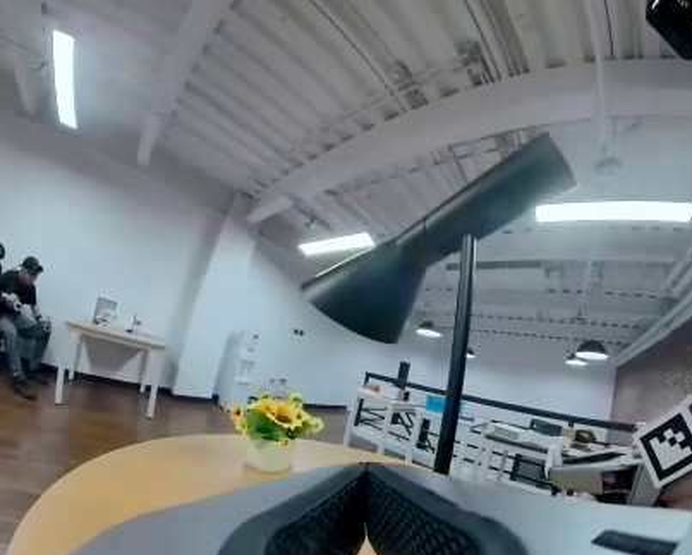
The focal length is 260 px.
closer one? the point at (368, 158) / the point at (272, 152)
the point at (368, 158)

Which one is more in the foreground, the point at (174, 347) or the point at (503, 341)?
the point at (174, 347)

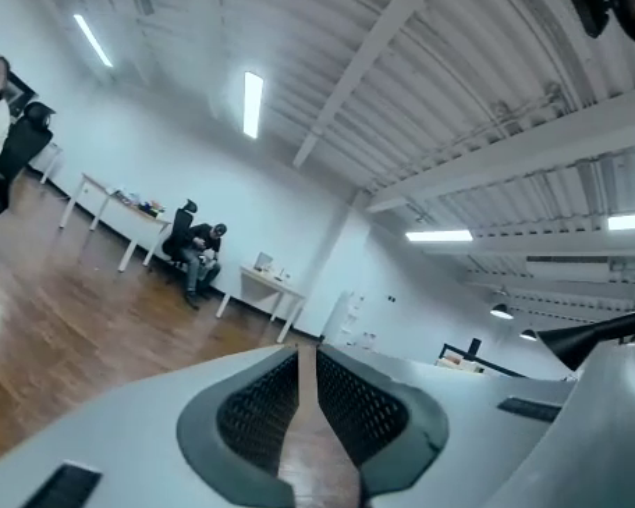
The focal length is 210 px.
closer one? the point at (148, 216) / the point at (316, 213)
the point at (148, 216)

Which one is more in the foreground, the point at (332, 240) or the point at (444, 309)?
the point at (332, 240)

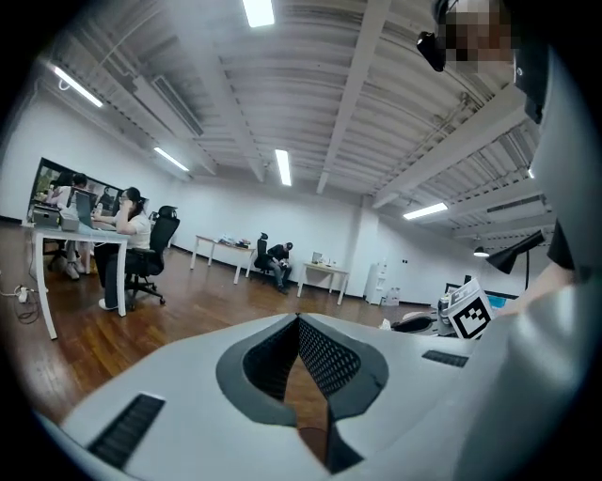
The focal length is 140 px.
closer one? the point at (424, 278) / the point at (191, 276)
the point at (191, 276)

Which one is more in the foreground, the point at (245, 124) or the point at (291, 193)?
the point at (245, 124)

